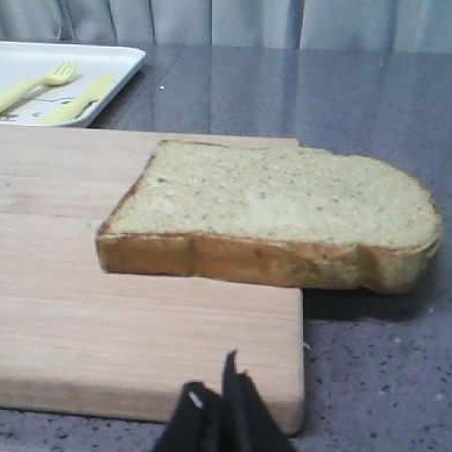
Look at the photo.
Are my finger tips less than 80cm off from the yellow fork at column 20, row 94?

yep

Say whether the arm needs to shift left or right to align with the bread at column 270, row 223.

right

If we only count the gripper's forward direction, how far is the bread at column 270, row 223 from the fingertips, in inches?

5.4

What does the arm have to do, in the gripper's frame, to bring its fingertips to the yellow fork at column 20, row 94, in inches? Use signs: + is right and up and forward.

(-6.4, 1.4, 15.7)

